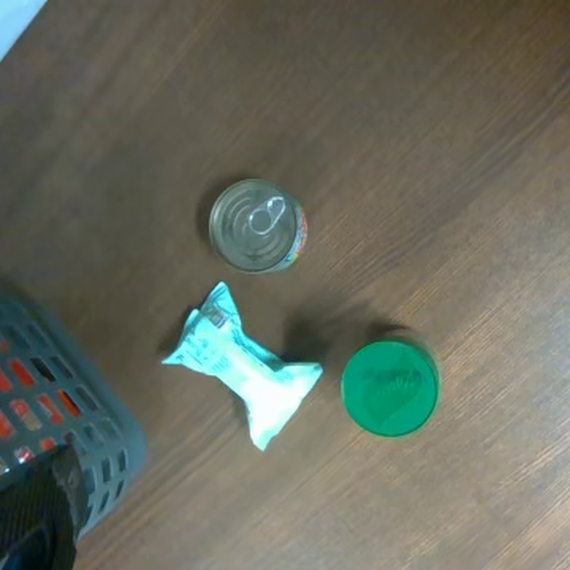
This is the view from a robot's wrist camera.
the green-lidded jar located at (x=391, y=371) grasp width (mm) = 65
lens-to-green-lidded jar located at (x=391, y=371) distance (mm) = 346
